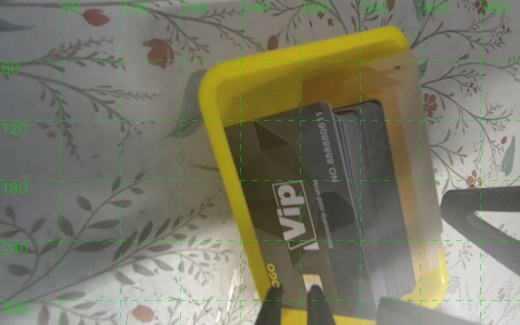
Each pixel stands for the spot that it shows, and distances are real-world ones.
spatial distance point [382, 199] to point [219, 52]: 10cm
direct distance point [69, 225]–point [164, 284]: 4cm
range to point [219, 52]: 13cm
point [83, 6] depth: 11cm
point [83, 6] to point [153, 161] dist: 6cm
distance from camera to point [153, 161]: 13cm
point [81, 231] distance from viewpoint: 12cm
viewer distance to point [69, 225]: 12cm
